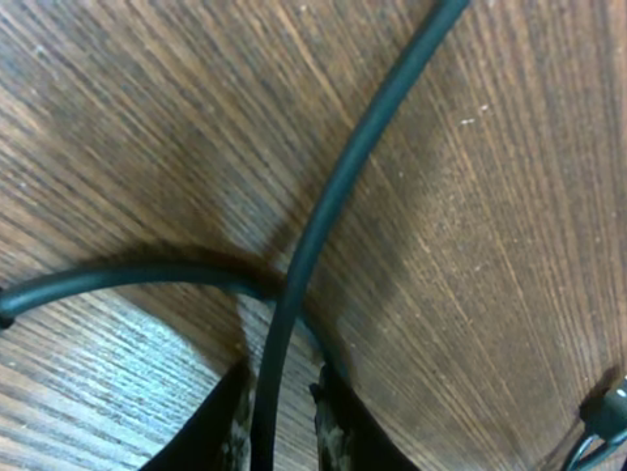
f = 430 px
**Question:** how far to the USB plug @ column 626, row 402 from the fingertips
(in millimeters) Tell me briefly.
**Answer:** About 137mm.

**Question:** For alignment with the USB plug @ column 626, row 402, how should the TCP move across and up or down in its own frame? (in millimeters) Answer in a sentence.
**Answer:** Go 123mm right and 48mm down.

